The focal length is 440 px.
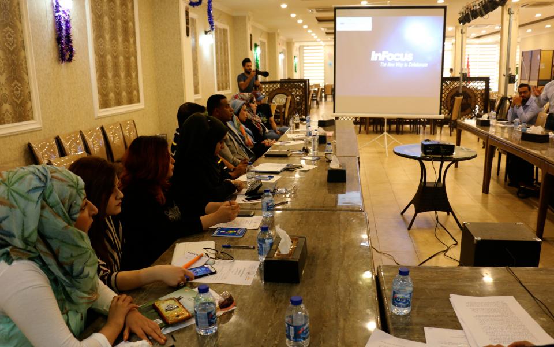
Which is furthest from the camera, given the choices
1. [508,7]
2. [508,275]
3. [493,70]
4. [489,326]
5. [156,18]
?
[493,70]

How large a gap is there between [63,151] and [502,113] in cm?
716

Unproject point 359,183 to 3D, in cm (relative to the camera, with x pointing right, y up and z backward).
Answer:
(55, -6, -295)

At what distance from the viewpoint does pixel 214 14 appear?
9.92m

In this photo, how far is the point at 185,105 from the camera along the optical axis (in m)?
4.07

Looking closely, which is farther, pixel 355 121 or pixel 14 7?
pixel 355 121

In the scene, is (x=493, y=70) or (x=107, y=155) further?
(x=493, y=70)

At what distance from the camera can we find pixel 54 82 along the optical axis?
175 inches

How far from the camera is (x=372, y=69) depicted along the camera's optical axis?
21.2 feet

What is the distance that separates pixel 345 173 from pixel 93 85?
11.3 feet

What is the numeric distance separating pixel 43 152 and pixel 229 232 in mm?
2824

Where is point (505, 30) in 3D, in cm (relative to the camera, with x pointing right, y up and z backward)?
(525, 328, -1012)

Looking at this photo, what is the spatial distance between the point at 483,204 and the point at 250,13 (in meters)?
8.50

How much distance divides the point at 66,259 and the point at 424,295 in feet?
3.66

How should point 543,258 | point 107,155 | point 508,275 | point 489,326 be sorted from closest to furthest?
point 489,326
point 508,275
point 543,258
point 107,155

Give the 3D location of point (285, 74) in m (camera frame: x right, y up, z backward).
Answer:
(0.40, 4.74, -21.06)

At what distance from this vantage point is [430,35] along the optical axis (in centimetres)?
617

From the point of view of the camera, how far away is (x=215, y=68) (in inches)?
385

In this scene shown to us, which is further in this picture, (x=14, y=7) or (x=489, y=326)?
(x=14, y=7)

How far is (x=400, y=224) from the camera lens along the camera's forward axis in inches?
167

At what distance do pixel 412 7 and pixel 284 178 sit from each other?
159 inches

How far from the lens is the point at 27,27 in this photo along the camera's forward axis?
395 centimetres

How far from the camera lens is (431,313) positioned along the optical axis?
1.38 m
